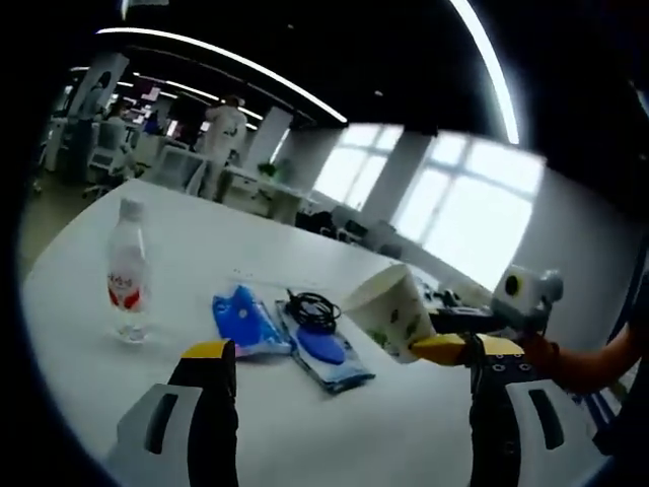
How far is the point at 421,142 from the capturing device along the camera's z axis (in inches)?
113.13

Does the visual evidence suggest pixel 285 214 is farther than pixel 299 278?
Yes

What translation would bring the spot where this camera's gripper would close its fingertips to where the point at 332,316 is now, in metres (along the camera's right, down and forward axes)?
(-0.028, 0.084, 0.301)

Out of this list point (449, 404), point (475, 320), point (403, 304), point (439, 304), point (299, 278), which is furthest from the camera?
point (439, 304)

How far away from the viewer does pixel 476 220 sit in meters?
2.203

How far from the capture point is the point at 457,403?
1.093ft

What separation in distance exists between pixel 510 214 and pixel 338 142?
12.116ft

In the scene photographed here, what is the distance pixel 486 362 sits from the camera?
0.075 meters

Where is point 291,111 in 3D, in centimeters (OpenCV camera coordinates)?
(-147.7, -367.5, 471.1)

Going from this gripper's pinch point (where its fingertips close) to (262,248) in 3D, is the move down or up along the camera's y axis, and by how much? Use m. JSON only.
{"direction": "up", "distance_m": 0.056}

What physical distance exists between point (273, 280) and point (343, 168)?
12.651 ft

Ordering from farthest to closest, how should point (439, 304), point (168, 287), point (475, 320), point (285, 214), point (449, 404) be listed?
1. point (285, 214)
2. point (439, 304)
3. point (449, 404)
4. point (168, 287)
5. point (475, 320)

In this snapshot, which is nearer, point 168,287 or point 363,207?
point 168,287

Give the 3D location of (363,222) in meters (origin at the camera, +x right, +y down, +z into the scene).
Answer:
(0.255, -0.422, 3.333)

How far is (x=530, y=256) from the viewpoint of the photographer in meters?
1.680

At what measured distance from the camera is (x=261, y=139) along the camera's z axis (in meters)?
4.644

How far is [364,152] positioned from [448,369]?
3859 millimetres

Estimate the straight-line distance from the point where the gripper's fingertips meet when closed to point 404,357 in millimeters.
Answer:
91

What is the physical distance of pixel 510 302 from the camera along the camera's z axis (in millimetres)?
184

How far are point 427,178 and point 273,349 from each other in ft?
9.843

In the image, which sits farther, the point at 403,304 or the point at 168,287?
the point at 168,287

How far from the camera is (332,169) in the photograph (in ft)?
13.808

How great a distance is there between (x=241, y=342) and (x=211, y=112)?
8.312 ft

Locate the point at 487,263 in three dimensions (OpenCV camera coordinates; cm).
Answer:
(156.0, 14.9, 203.4)

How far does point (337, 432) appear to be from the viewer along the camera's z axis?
19.8 centimetres

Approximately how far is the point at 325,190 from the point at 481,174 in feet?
9.588

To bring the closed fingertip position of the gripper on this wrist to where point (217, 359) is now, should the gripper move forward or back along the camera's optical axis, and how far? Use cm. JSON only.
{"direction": "back", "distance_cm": 5.1}
